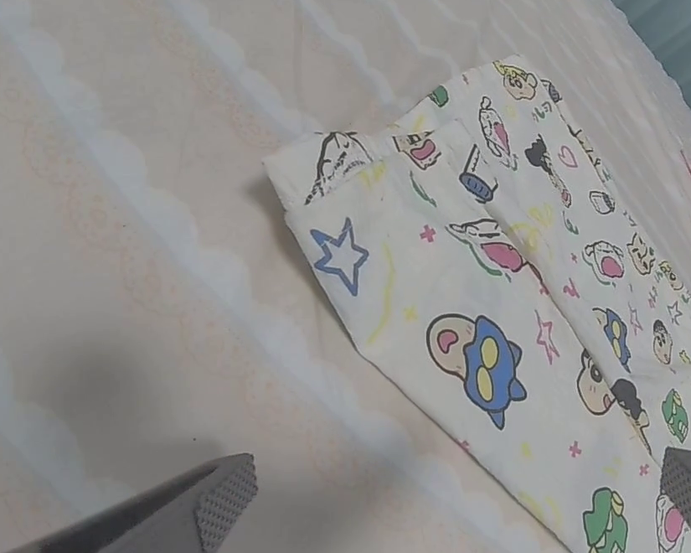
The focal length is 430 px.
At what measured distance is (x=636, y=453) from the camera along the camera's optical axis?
0.209 meters

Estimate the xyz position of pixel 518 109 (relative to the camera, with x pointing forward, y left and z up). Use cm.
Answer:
(32.6, -14.0, 14.0)

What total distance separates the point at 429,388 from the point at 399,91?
178 mm

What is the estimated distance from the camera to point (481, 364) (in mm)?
186

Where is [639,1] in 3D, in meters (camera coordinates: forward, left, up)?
(1.036, -0.919, 0.914)

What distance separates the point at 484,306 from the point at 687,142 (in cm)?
89.1

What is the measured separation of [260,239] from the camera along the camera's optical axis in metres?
0.171

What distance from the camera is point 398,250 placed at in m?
0.180

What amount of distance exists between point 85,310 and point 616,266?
13.67 inches

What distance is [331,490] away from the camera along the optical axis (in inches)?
5.77

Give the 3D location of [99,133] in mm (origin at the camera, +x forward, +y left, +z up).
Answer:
(153, 94, 51)

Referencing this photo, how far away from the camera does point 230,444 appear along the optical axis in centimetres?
13.8

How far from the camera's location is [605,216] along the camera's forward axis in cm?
33.2

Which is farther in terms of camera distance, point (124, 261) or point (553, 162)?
point (553, 162)

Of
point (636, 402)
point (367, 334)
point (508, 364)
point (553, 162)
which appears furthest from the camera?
point (553, 162)

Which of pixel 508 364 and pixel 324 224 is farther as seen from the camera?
pixel 508 364

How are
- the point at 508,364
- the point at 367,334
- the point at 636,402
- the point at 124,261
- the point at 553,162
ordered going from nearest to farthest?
the point at 124,261, the point at 367,334, the point at 508,364, the point at 636,402, the point at 553,162

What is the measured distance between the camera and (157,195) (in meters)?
0.157

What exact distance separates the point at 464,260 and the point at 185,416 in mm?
132

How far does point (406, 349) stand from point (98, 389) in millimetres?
110

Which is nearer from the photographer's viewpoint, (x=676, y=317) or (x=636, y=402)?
(x=636, y=402)

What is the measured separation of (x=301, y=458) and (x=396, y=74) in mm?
224

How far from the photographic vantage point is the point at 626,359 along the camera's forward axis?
27.4 cm
